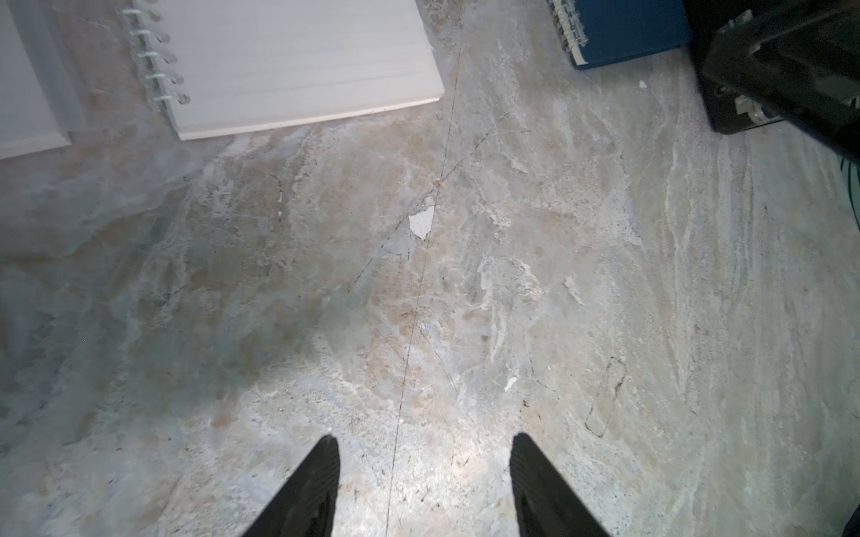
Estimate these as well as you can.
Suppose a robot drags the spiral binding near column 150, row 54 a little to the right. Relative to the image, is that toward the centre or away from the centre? Toward the centre
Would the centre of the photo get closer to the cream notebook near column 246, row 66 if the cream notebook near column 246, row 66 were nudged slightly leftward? No
